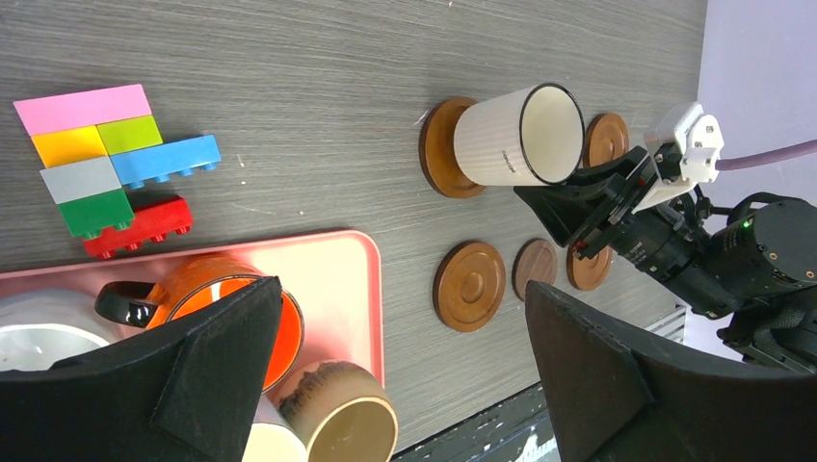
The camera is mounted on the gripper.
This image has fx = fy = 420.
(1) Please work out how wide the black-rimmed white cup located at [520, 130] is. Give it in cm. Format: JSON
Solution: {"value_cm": 8.2}
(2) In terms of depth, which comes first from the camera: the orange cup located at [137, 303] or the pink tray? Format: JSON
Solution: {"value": "orange cup"}
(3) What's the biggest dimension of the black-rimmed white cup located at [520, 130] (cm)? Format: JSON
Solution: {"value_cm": 12.0}
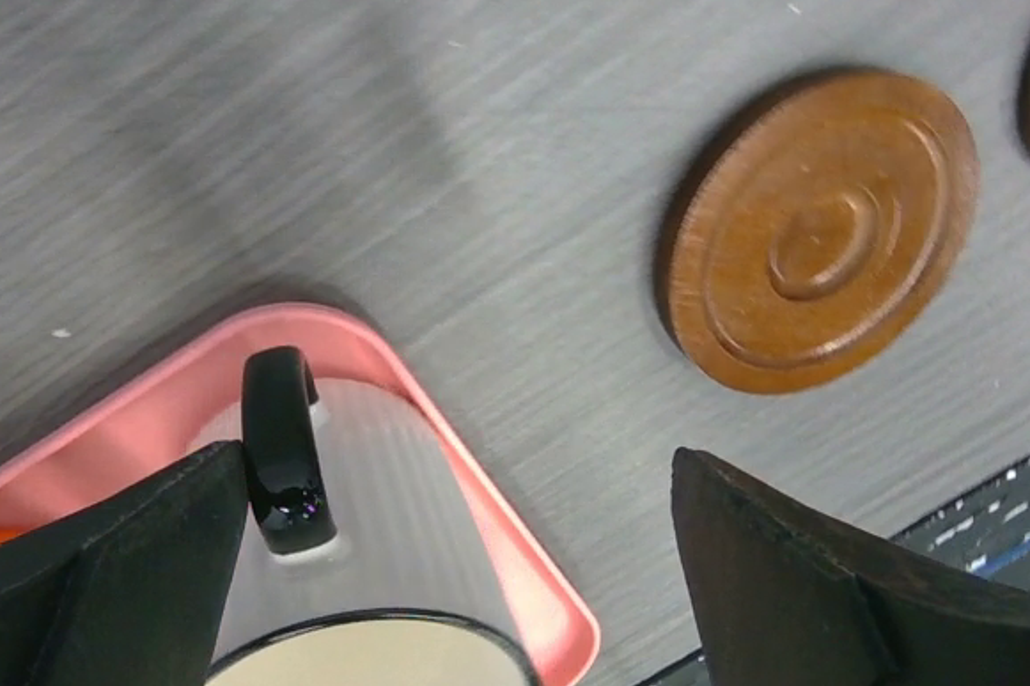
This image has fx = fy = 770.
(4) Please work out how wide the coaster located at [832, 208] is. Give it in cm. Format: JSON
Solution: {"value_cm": 10.7}
